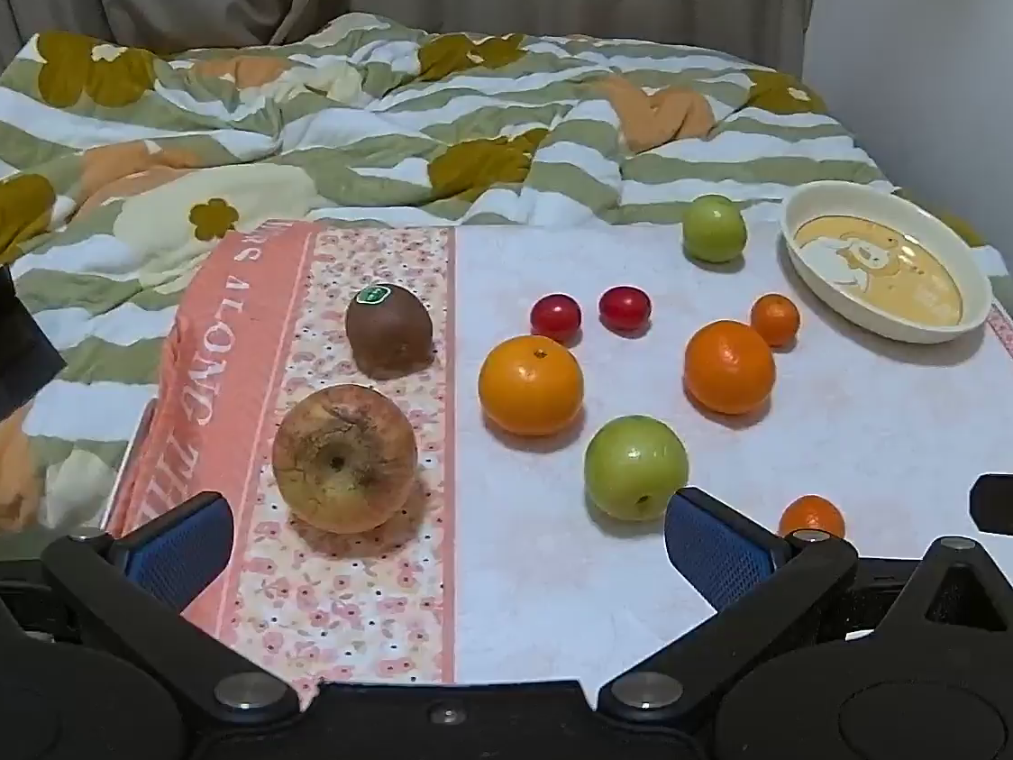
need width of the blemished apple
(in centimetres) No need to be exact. 7cm
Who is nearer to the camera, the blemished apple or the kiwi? the blemished apple
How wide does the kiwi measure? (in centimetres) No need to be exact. 5cm
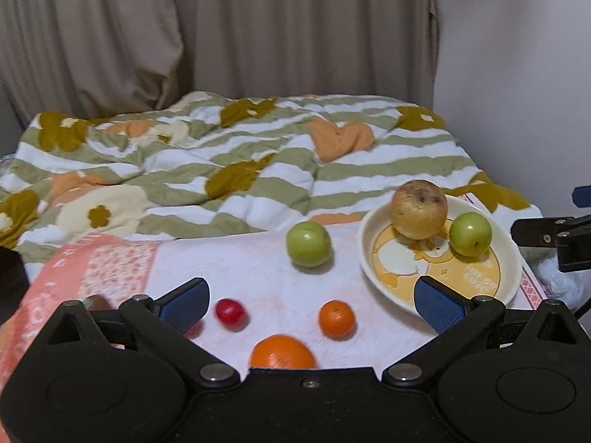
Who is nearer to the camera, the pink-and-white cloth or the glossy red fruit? the glossy red fruit
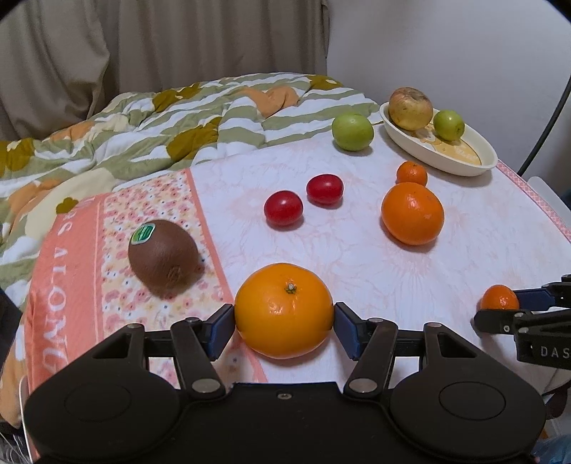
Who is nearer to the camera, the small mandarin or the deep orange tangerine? the deep orange tangerine
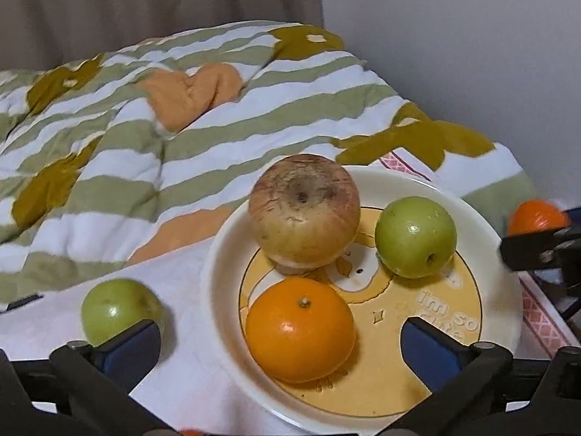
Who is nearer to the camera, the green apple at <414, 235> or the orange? the orange
